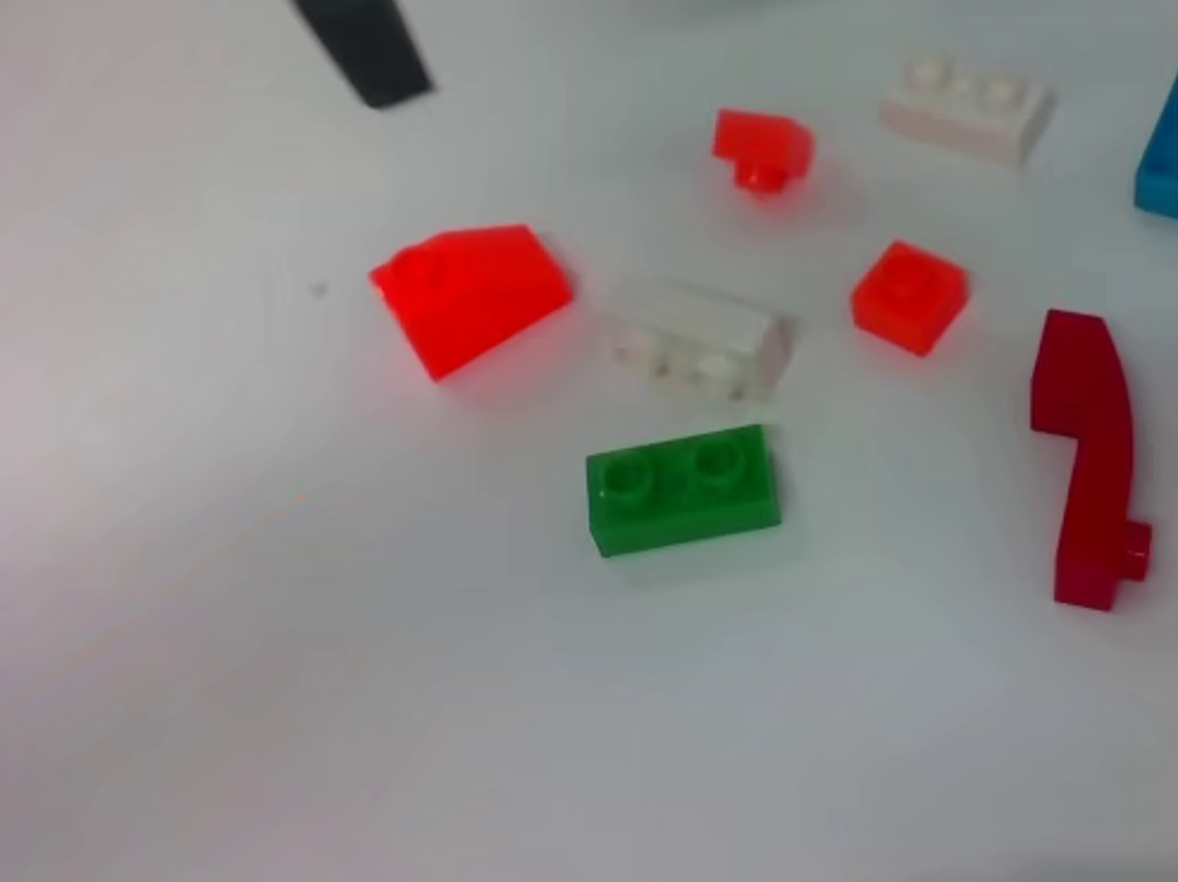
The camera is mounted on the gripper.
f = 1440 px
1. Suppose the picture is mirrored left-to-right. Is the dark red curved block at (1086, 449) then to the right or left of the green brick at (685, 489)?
left
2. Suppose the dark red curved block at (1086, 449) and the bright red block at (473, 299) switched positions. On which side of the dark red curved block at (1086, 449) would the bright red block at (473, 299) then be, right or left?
right
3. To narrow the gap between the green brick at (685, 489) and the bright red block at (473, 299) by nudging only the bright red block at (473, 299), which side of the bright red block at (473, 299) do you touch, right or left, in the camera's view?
left
